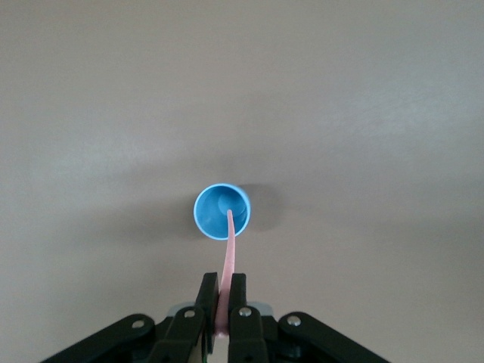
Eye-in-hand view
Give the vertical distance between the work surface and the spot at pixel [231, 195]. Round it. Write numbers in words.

Three centimetres

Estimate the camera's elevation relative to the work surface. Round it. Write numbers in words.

Forty-eight centimetres

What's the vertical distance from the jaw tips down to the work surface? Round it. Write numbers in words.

Thirty-two centimetres

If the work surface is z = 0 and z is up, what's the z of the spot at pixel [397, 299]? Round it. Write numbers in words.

Zero centimetres

